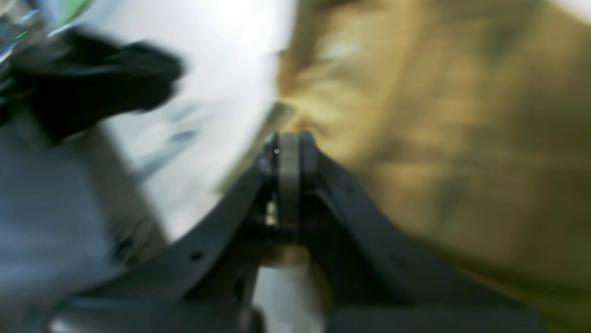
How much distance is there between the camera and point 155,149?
29.4 cm

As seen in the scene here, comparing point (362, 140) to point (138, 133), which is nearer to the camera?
point (362, 140)

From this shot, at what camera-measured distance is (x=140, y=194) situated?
28.7 cm

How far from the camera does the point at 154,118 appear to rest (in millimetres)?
311

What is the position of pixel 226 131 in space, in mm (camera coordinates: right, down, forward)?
(-65, -32, 245)

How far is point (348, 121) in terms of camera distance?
0.18 meters

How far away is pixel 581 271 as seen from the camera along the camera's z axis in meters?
0.11

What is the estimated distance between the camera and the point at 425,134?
0.522ft

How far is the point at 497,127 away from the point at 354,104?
0.09m

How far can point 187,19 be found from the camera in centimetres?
33.3

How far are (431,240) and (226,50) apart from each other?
0.846 ft

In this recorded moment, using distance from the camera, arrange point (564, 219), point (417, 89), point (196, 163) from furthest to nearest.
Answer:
point (196, 163), point (417, 89), point (564, 219)

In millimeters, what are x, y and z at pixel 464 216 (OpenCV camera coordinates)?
(87, 26, 136)

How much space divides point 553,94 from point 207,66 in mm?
285

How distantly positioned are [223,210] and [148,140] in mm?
280

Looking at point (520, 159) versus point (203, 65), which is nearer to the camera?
point (520, 159)

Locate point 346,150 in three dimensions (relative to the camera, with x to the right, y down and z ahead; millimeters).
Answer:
(34, -10, 177)

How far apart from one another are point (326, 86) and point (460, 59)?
0.09 m

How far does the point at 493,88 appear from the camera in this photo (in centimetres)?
15.1

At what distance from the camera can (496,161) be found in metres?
0.14

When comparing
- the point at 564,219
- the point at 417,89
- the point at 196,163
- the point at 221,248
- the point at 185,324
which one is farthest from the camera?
the point at 196,163

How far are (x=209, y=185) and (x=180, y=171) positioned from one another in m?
0.05

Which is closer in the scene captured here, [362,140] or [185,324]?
[185,324]
